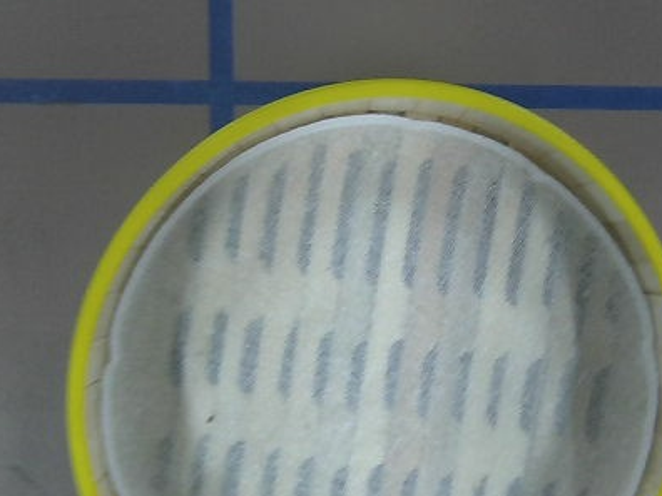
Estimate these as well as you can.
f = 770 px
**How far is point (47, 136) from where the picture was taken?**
333 mm

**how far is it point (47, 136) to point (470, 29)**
181 mm

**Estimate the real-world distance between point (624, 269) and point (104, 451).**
215 mm

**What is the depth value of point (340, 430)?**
320 mm

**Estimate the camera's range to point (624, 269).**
300 mm

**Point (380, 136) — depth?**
311 mm

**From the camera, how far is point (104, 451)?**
302 mm

